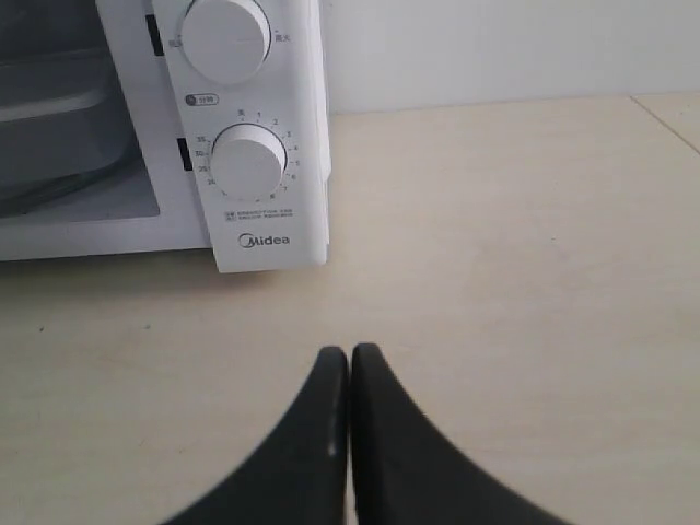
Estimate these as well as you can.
**Question:** The surface at 399,209 farther than the surface at 248,196 by?
**Answer:** roughly 156 millimetres

**Question:** Verify: the surface at 466,375 has smaller depth from the camera than the surface at 22,81.
**Answer:** yes

**Question:** From the camera, how far is the surface at 657,288?
**Answer:** roughly 402 millimetres

**Question:** Tell me the distance between the camera and the surface at 158,170.
**Answer:** roughly 362 millimetres

**Question:** The surface at 353,369 from the surface at 657,288, distance?
**Answer:** roughly 375 millimetres

**Question:** how far away is the surface at 353,369 from the camera in this shot
**Answer:** roughly 104 millimetres

